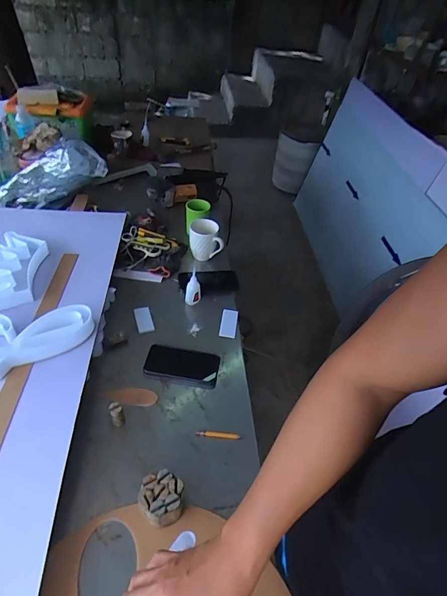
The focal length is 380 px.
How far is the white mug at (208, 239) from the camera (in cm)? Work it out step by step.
Edge pixels: (204, 218), (204, 261)
Physical size across the line of sight: about 12.8 cm
Apparent size = 261 - 218 = 43 px
Depth = focal length * physical size / apparent size = 380 * 12.8 / 43 = 113.1 cm
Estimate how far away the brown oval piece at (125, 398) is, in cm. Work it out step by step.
Edge pixels: (100, 393), (158, 399)
Physical size across the line of sight: about 12.3 cm
Apparent size = sqrt((158 - 100)^2 + (399 - 393)^2) = 58 px
Depth = focal length * physical size / apparent size = 380 * 12.3 / 58 = 80.6 cm
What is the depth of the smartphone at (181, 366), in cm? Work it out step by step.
Edge pixels: (146, 357), (218, 373)
Physical size across the line of sight: about 16.6 cm
Apparent size = sqrt((218 - 146)^2 + (373 - 357)^2) = 74 px
Depth = focal length * physical size / apparent size = 380 * 16.6 / 74 = 85.2 cm
